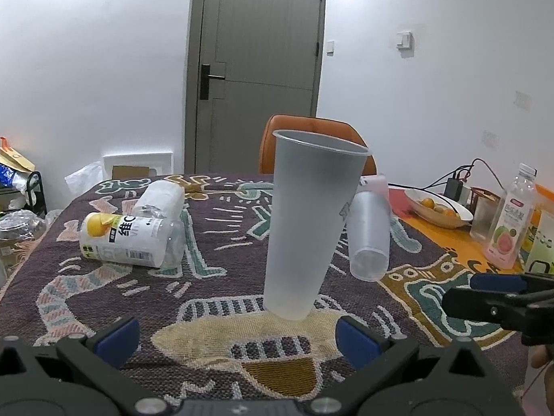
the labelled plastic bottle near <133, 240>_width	6 cm.
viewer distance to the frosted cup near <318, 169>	21 cm.
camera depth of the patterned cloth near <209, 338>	27 cm.
